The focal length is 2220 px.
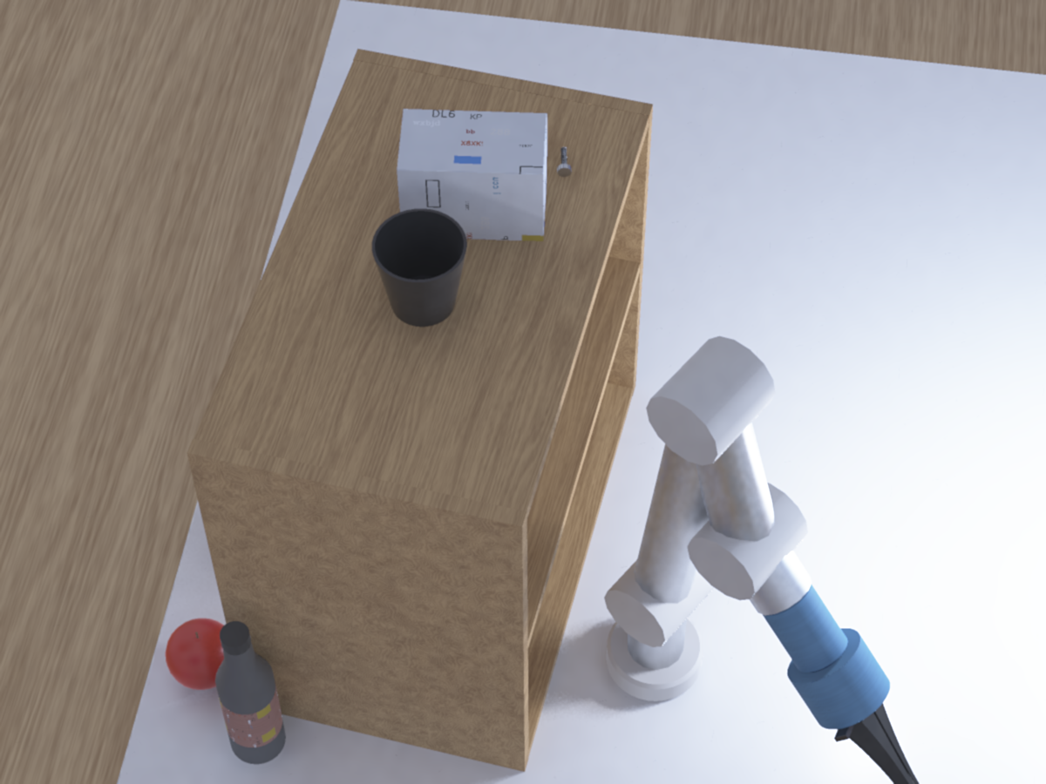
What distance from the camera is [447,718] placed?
2.330 metres

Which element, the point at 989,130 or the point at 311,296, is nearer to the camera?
the point at 311,296

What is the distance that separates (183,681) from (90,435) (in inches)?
51.92

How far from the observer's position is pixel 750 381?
6.545 ft

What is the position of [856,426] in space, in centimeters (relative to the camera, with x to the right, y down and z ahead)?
(39.7, 4.1, 264.6)

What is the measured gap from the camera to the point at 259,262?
386.8cm

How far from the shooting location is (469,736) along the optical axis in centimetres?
235.2

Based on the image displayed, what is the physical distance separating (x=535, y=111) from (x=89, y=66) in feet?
6.772

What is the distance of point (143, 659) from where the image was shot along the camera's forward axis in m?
3.413

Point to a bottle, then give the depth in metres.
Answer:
(248, 698), 2.277 metres

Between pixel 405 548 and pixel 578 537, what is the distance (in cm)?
50.1

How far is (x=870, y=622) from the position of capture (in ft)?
8.172

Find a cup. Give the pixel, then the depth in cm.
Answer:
(420,258), 213.1 cm

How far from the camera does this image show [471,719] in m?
2.319

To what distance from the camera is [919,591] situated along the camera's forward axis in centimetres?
251.4

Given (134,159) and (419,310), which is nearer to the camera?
(419,310)

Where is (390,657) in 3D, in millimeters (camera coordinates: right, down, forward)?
(-135, 269, 2253)

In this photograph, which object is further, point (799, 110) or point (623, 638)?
point (799, 110)

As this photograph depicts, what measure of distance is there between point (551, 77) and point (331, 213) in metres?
0.851
